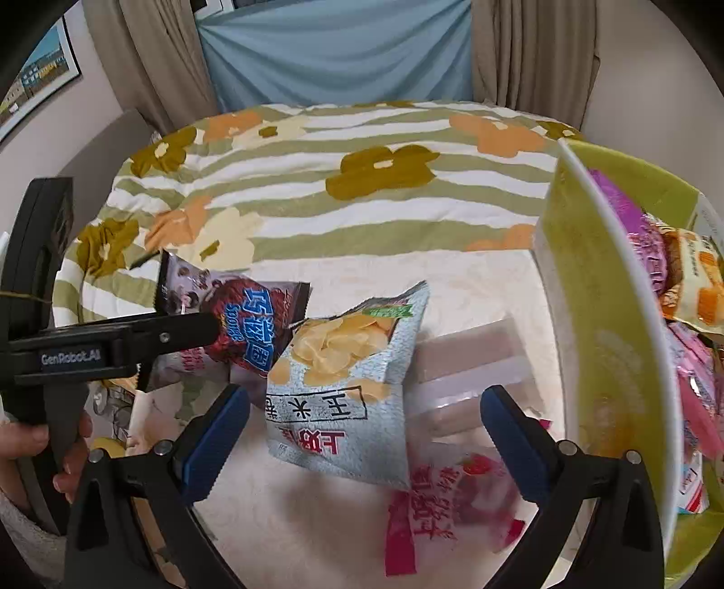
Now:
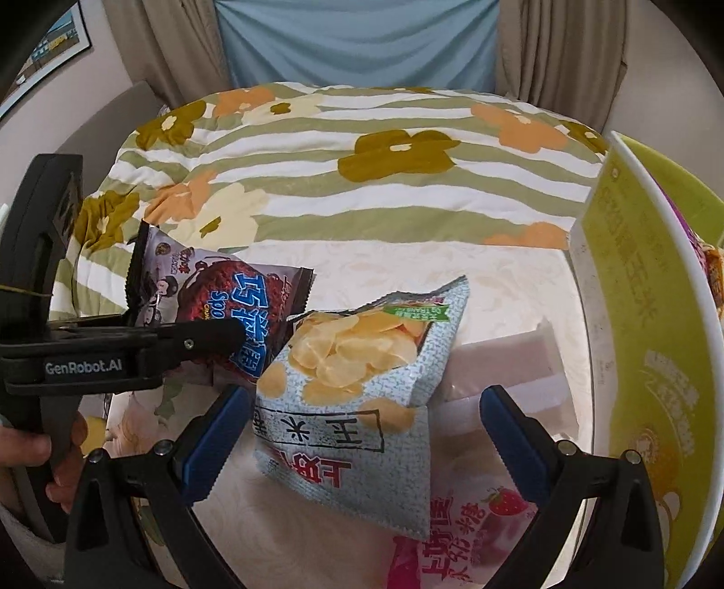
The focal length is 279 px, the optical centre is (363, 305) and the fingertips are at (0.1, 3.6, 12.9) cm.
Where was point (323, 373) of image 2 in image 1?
[319, 363]
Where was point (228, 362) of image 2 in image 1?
[242, 360]
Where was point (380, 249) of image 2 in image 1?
[365, 263]
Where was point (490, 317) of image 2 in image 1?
[460, 314]
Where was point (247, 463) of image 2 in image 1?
[260, 449]
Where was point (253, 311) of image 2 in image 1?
[261, 318]
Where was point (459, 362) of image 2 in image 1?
[430, 351]
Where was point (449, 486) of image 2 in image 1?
[427, 454]
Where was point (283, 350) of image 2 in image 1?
[287, 348]
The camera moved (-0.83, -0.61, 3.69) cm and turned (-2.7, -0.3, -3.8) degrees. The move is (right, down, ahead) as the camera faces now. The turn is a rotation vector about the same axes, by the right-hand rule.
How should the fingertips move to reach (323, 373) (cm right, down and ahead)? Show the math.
Match in image 1: (319, 363)
Lens distortion: small
With the camera's turn undone = (319, 363) rotated by (2.7, 0.3, 3.8) degrees = (318, 346)
Parallax in y = 346 - 373 = -27 px
Pixels from centre = 346 - 305 = 41 px
Depth = (focal length * move down - pixels from centre * move ahead) / parallax = (279 * (-0.61) - 41 * 3.69) / (-27) = (-170.19 - 151.29) / (-27) = -321.48 / (-27) = 11.9 cm
Right of the camera = (x - centre x) * depth / focal length = (323 - 363) * 11.9 / 279 = -1.7 cm
Down from the camera = (y - centre y) * depth / focal length = (373 - 305) * 11.9 / 279 = 2.9 cm
Offset = (right, down, depth) - fingertips = (-1.7, 2.9, 11.9) - (0.1, 3.6, 12.9) = (-1.8, -0.7, -1.0) cm
If I closed now, would that point be between the fingertips? yes
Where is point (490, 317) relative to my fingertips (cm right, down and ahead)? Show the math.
Match in image 1: (460, 314)
Lens distortion: too large to triangulate
Depth: about 17.2 cm
Right of the camera: about 8.5 cm
Down from the camera: about 0.8 cm
Offset = (right, down, depth) - fingertips = (8.5, 0.8, 17.2) - (0.1, 3.6, 12.9) = (8.4, -2.8, 4.3) cm
If I closed now, would that point be between the fingertips? no
